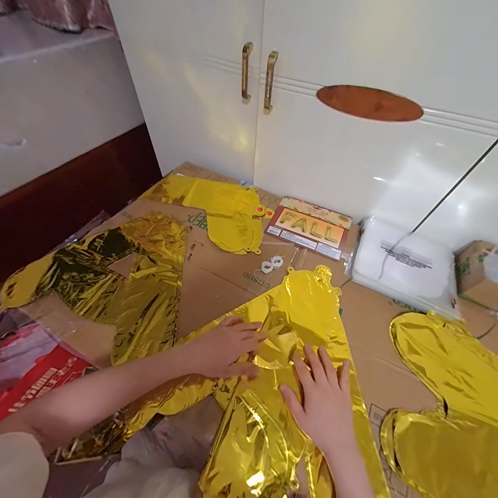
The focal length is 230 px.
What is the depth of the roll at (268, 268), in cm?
51.9
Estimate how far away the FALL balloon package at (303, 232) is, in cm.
60.5
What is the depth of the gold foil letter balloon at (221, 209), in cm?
63.0
